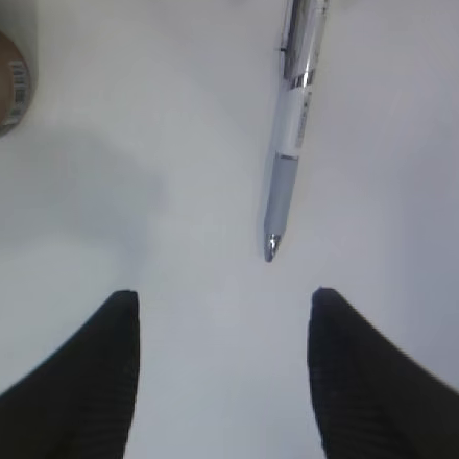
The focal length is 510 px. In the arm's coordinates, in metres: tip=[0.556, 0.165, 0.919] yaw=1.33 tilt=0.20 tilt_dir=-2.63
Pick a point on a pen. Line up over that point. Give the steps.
Pen: at (305, 26)
Going straight down, the gripper lands at: (258, 191)
Offset right in the image ≈ 0.020 m
Offset up in the image ≈ 0.079 m
Image right, in the arm's axes = (cos(yaw), sin(yaw)) = (cos(1.33), sin(1.33)) = (0.238, 0.971)
Image up, in the arm's axes = (-sin(yaw), cos(yaw)) = (-0.971, 0.238)
Move = offset right * image right + offset up * image up = 0.020 * (0.238, 0.971) + 0.079 * (-0.971, 0.238) = (-0.072, 0.038) m
New position = tip + move = (0.556, 0.165) + (-0.072, 0.038) = (0.484, 0.203) m
Length of the move = sqrt((-0.072)^2 + 0.038^2) = 0.081 m
Lined up to begin with (within 0.02 m)? 0.081 >= 0.02, so no
